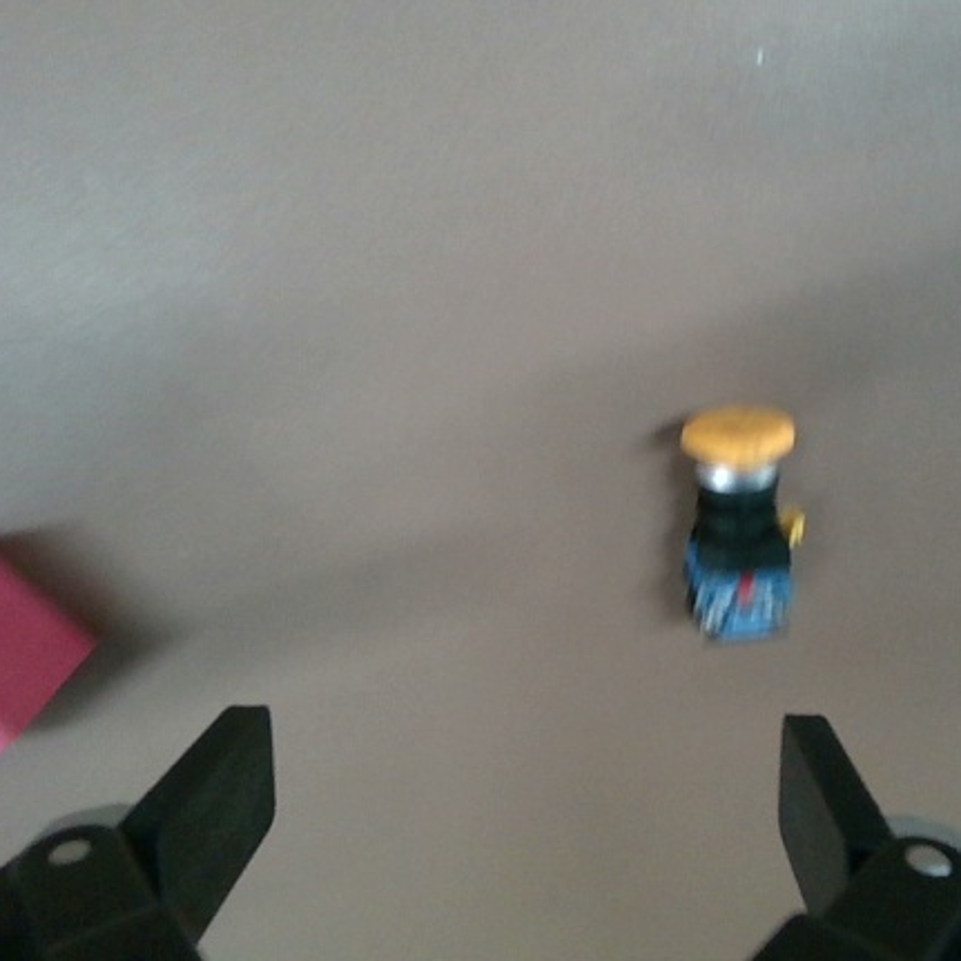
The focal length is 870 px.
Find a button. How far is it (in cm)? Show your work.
Location: (736, 527)
Edges: (741, 406), (745, 638)
Size in pixels = sqrt((745 - 741)**2 + (638 - 406)**2) = 232 px
Actual size ~ 8.5 cm
Distance from the camera = focal length * actual size / size in pixels = 870 * 8.5 / 232 = 31.9 cm
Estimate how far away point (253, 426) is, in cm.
30.5
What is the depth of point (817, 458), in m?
0.33
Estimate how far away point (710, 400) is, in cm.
31.9
